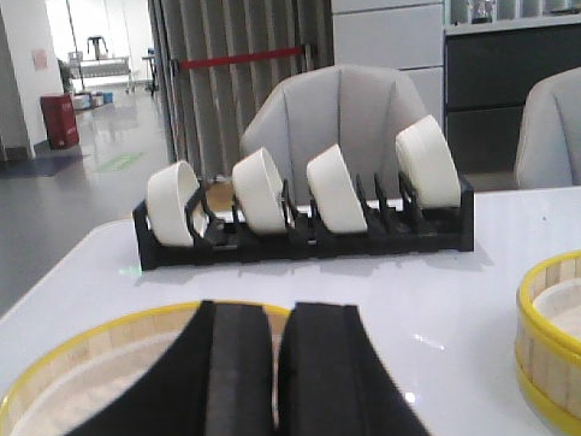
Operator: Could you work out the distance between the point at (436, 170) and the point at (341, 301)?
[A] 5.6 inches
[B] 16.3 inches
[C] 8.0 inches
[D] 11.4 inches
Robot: C
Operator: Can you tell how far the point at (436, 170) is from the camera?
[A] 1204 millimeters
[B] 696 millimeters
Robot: B
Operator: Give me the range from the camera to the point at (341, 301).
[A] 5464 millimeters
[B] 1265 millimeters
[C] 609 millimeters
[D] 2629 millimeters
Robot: C
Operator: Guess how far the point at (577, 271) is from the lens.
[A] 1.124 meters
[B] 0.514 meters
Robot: B
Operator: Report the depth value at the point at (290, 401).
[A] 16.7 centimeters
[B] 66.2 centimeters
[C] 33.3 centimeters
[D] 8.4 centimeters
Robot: D
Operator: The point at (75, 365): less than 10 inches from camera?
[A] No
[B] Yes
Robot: A
